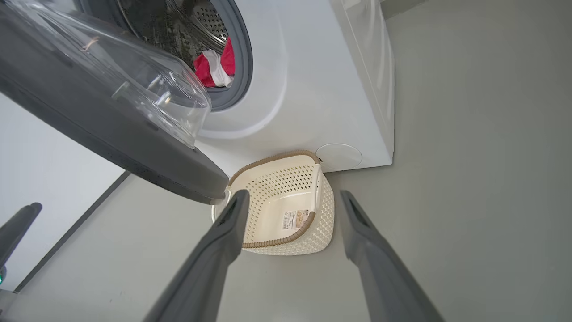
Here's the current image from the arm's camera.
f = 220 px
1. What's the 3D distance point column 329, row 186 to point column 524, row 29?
65.1cm.
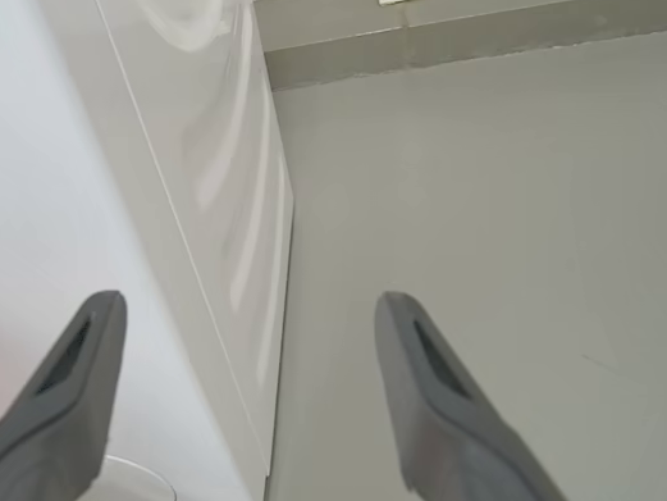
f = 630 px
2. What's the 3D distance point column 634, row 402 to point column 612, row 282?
13.0cm.
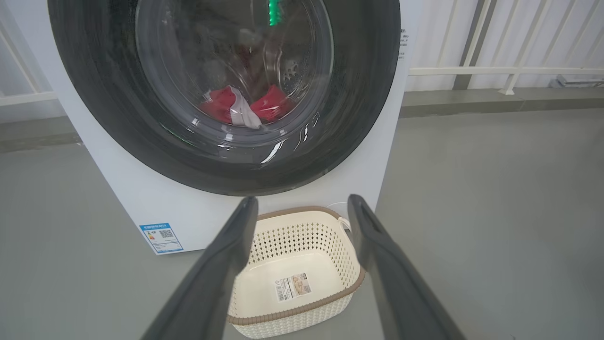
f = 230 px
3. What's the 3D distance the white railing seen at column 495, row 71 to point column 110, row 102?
165.1cm.
